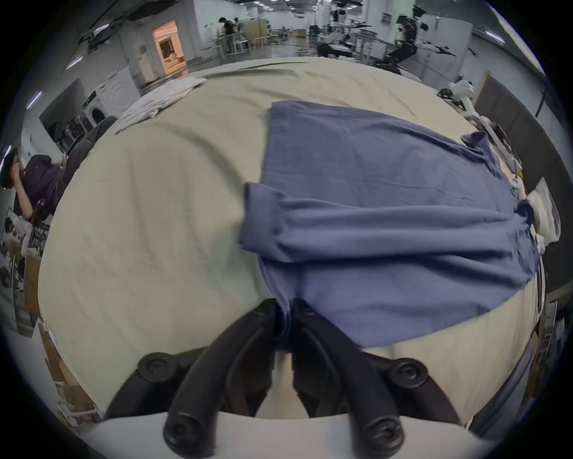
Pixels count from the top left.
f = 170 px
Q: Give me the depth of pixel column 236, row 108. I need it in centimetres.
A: 24.1 centimeters.
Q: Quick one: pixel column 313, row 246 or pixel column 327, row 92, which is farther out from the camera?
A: Pixel column 327, row 92.
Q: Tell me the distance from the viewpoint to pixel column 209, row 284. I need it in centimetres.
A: 12.7 centimeters.
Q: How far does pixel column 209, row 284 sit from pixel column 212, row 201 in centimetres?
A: 8.1 centimeters.
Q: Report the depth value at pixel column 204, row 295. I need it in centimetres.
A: 12.3 centimeters.
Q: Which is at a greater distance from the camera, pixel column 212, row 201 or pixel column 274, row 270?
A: Pixel column 212, row 201.
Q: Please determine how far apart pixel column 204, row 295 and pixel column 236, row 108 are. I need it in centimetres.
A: 29.4 centimeters.
